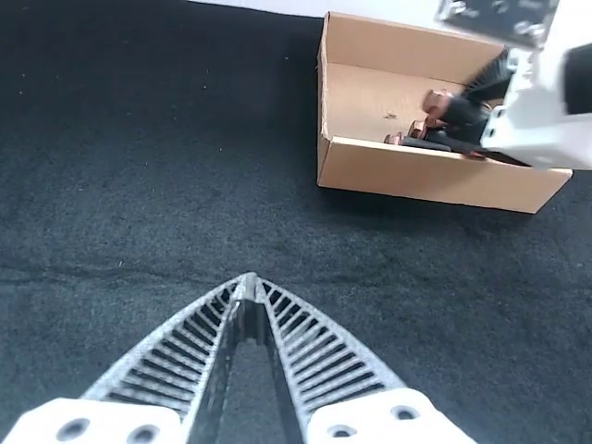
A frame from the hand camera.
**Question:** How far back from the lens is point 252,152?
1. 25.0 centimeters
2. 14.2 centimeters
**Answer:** 1. 25.0 centimeters

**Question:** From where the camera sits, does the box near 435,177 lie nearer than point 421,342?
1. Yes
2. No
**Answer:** 2. No

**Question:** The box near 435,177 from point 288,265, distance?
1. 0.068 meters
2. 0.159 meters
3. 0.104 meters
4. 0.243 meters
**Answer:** 3. 0.104 meters

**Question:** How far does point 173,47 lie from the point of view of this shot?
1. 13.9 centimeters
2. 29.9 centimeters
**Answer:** 2. 29.9 centimeters

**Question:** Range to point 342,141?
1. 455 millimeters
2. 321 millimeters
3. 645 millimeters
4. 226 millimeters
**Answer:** 4. 226 millimeters

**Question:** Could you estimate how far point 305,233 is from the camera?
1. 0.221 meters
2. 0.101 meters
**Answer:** 1. 0.221 meters

